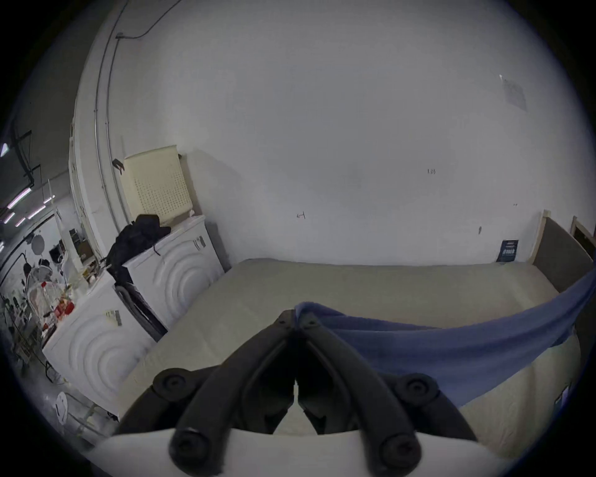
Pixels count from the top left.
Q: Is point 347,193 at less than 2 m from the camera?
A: yes
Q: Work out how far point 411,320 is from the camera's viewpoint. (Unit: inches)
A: roughly 20 in
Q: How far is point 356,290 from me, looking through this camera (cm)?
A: roughly 70 cm
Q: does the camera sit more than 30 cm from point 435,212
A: yes
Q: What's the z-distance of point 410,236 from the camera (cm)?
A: roughly 74 cm
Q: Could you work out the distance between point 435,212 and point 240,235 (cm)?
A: roughly 111 cm
